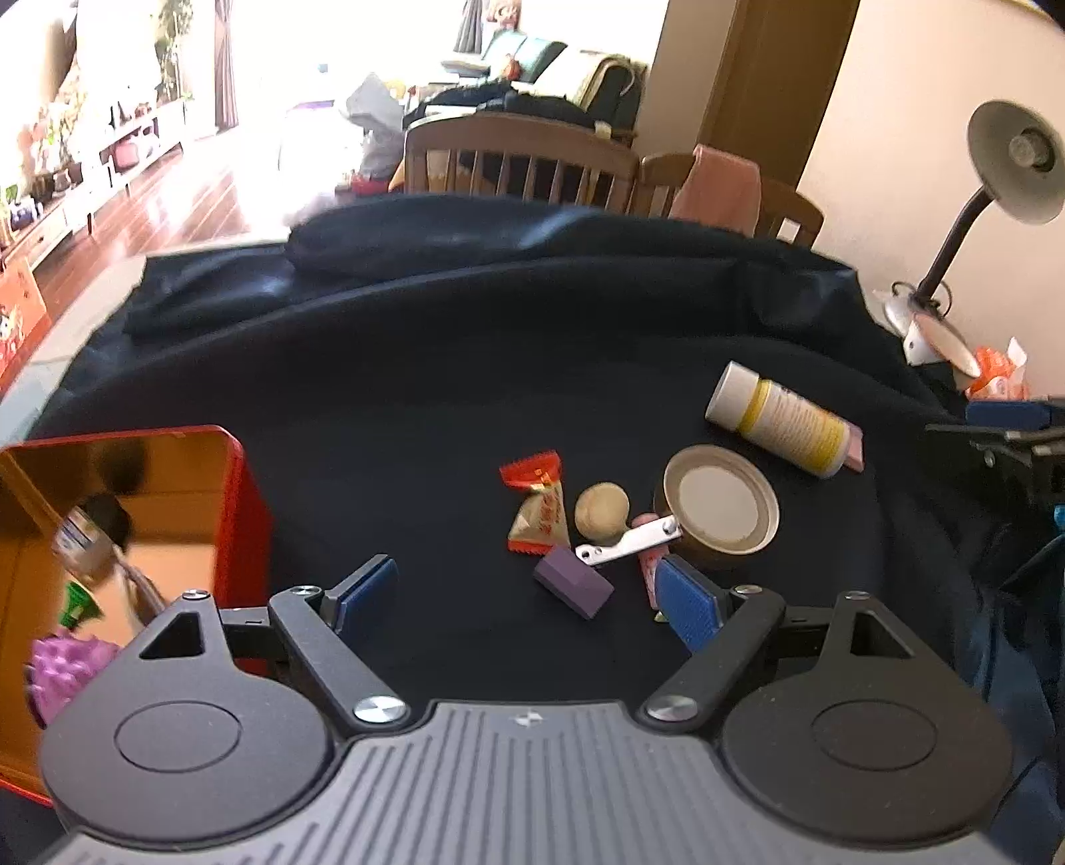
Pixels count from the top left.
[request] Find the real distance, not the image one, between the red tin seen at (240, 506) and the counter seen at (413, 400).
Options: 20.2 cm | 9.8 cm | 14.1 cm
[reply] 14.1 cm
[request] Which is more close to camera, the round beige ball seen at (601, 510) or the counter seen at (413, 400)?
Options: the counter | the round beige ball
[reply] the round beige ball
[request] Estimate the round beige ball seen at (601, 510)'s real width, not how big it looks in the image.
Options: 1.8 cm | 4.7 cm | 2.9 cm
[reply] 2.9 cm
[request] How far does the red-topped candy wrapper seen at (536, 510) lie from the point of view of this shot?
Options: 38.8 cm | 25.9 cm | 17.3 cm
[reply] 25.9 cm
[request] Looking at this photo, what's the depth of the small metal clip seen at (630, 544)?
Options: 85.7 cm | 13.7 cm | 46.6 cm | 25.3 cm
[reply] 25.3 cm
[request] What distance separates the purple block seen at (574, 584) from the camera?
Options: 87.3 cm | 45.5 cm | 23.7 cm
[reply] 23.7 cm
